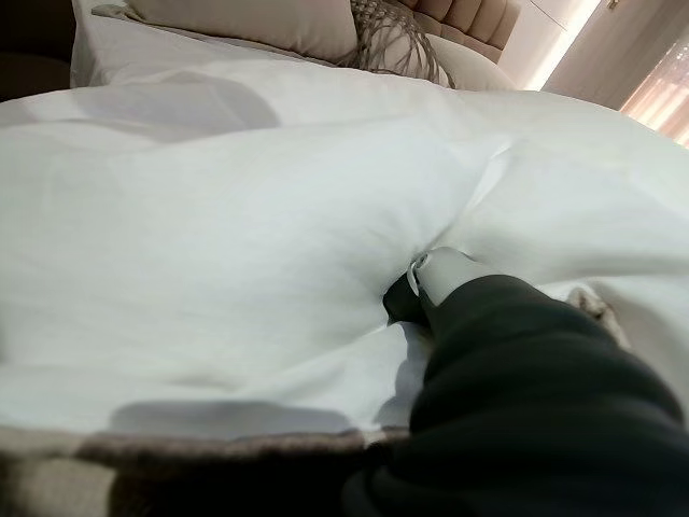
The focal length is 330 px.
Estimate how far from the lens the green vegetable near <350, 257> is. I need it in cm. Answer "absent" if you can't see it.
absent
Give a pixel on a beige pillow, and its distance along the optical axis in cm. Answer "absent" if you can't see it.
<269, 21>, 75.0 cm
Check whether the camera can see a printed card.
No
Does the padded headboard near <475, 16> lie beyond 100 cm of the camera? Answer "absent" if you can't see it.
Yes
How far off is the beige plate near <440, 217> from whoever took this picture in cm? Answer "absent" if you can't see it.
absent
